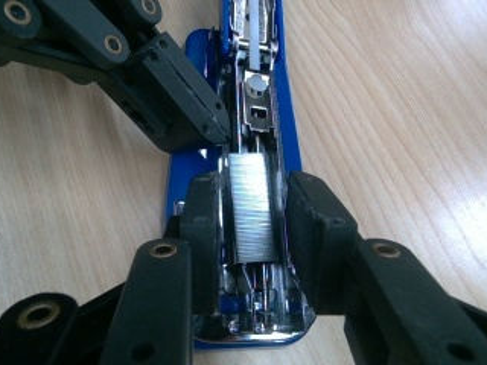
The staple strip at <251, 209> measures 1.0 centimeters across.
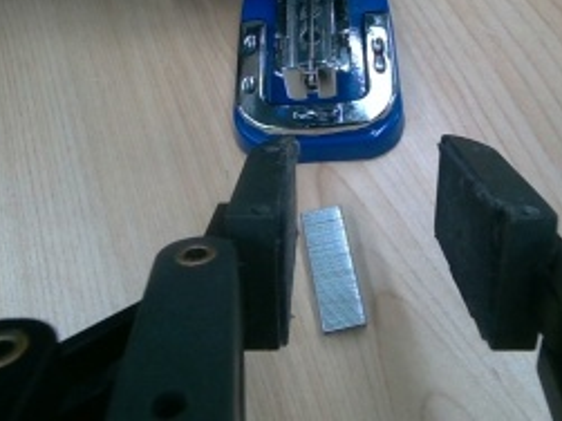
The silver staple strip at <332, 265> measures 1.3 centimeters across.
